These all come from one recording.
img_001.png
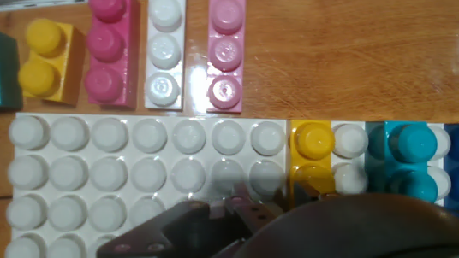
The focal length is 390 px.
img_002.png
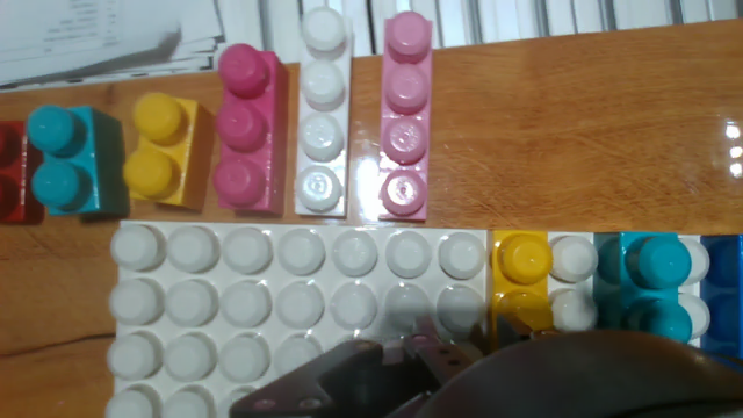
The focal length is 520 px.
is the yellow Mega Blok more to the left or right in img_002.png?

Left.

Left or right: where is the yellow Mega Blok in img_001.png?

Left.

